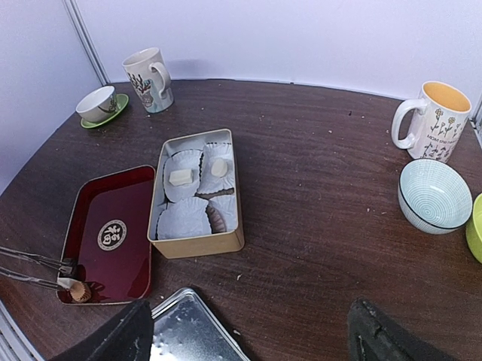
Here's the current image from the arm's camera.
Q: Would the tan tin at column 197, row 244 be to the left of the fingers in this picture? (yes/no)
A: yes
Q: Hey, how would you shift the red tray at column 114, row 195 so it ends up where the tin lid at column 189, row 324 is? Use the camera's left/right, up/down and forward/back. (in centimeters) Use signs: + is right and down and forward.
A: (16.7, 13.9, -15.3)
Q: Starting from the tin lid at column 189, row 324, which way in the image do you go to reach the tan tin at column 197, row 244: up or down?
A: up
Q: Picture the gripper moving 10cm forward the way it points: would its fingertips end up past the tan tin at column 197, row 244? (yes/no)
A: no
